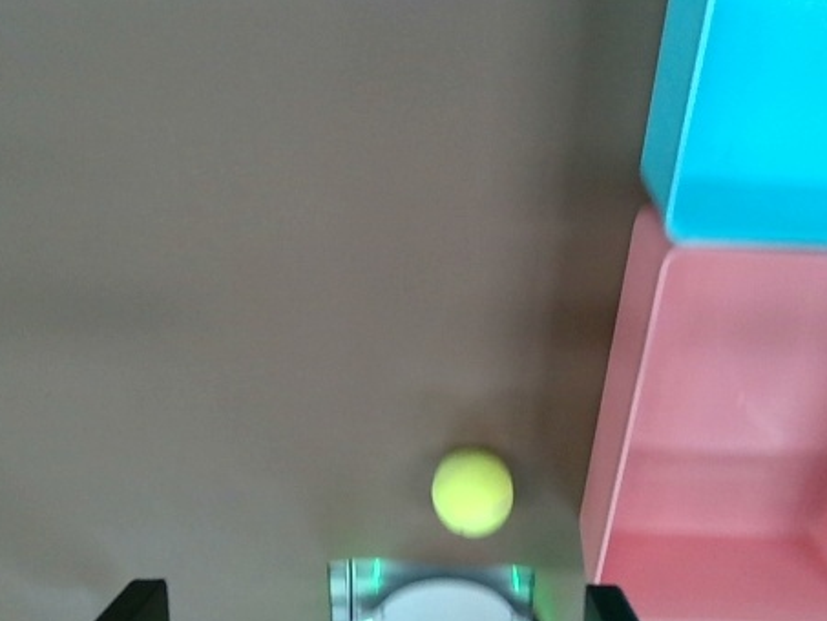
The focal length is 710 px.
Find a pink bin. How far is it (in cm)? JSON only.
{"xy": [800, 404], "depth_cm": 58.2}
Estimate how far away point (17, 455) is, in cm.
62.1
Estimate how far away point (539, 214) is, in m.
0.509
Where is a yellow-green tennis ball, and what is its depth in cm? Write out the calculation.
Position in the image: (471, 477)
Edge pixels: (471, 448), (471, 537)
Apparent size = 537 - 448 = 89 px
Real size ≈ 7.4 cm
Depth = focal length × real size / apparent size = 710 × 7.4 / 89 = 59.0 cm
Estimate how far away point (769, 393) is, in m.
0.577
